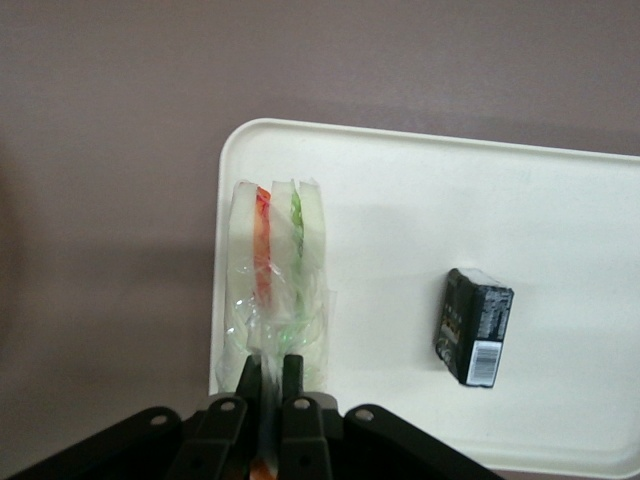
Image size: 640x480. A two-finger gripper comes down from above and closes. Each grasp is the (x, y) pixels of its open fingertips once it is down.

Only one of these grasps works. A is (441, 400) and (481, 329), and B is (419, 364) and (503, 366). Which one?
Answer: B

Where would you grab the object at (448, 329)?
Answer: [[421, 315], [516, 322]]

